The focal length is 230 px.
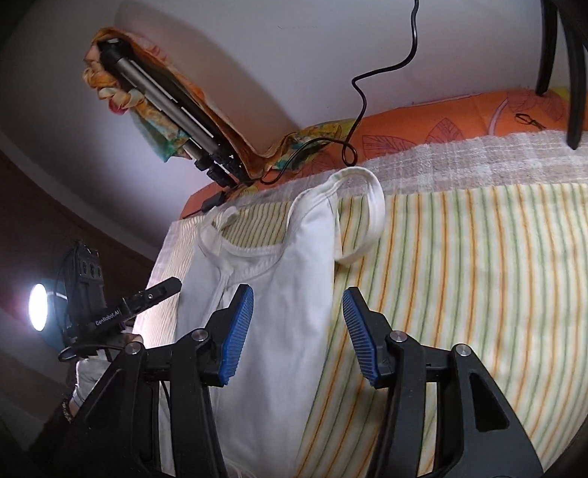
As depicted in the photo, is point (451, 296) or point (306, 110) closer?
point (451, 296)

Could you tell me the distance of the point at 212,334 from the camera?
0.082m

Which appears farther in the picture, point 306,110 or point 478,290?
point 306,110

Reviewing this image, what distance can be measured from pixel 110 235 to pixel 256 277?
5.440ft

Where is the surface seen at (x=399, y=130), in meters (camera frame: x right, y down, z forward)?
(0.103, -0.104, 0.190)

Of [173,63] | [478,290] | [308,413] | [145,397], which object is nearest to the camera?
[145,397]

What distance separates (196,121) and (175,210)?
1.764 feet

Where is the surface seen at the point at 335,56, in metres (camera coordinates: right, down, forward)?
(0.042, -0.182, 0.176)

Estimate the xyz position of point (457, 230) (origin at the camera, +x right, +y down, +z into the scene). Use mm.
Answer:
(100, -5, 116)

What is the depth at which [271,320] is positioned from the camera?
153mm

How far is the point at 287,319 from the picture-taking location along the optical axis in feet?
0.470

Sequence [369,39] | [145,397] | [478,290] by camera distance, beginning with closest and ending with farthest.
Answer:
[145,397] → [478,290] → [369,39]

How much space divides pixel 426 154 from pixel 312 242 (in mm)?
117

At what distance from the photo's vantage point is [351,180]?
197 mm

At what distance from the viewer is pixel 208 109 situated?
0.235 meters

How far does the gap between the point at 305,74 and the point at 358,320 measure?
0.798 ft

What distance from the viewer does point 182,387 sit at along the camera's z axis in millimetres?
52

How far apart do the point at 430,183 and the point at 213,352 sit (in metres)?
0.168

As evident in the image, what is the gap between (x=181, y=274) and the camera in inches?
13.24

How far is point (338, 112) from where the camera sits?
243 millimetres

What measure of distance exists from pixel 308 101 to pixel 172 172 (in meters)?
0.394

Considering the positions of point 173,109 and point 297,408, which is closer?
point 297,408

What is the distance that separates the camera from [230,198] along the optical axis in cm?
35.5
